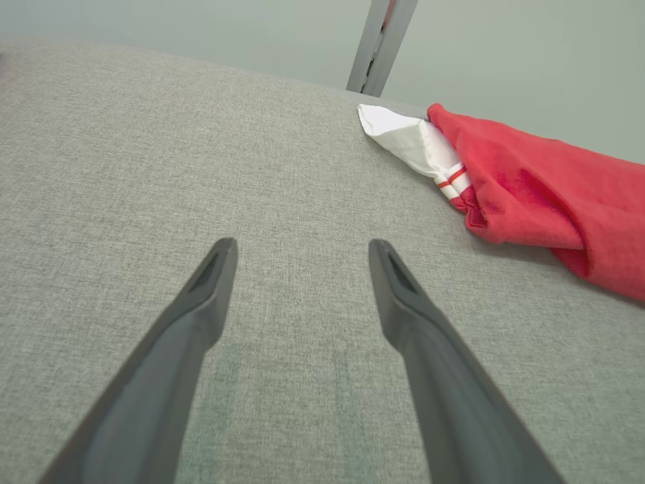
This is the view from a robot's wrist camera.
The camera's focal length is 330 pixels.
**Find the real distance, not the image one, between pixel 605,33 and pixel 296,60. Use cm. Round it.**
59 centimetres

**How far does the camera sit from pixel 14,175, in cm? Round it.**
16 centimetres

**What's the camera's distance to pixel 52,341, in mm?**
118 millimetres

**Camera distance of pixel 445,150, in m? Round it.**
0.25 metres

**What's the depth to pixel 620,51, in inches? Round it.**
26 inches

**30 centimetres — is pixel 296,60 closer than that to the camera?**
no

